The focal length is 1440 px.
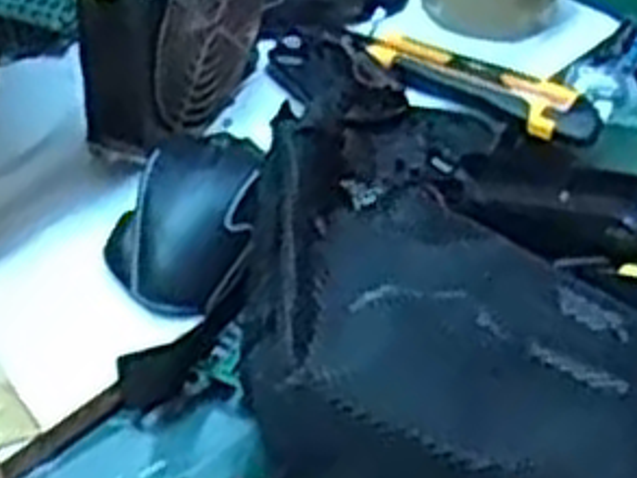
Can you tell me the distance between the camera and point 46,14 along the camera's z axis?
81.7 centimetres

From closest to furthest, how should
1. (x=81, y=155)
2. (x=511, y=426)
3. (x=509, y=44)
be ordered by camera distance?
(x=511, y=426) → (x=81, y=155) → (x=509, y=44)

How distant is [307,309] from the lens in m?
0.567

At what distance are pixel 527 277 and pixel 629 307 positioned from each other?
4.8 cm

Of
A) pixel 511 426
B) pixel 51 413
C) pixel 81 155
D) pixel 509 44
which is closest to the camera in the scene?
pixel 511 426

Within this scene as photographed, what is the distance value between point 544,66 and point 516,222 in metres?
0.168

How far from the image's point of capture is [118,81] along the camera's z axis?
713 millimetres

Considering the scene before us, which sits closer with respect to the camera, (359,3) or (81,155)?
(81,155)

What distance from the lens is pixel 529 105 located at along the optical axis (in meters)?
0.770

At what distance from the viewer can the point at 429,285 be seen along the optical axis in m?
0.608

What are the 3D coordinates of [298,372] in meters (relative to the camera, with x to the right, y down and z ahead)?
(-0.008, 0.052, 0.561)

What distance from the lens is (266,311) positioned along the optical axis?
1.889 ft

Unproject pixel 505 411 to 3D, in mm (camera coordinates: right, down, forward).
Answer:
(72, 67, 562)

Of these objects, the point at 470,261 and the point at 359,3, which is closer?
the point at 470,261

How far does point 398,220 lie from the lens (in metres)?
0.650

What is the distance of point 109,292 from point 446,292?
160mm

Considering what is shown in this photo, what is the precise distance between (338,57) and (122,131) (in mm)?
145

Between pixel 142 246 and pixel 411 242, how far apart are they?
0.130 meters

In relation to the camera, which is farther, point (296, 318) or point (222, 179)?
point (222, 179)

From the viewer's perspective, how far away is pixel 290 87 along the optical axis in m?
0.786

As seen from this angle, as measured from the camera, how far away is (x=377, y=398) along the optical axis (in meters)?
0.555

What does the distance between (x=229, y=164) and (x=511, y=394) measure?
0.188m

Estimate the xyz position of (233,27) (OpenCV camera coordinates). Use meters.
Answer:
(-0.046, -0.114, 0.773)
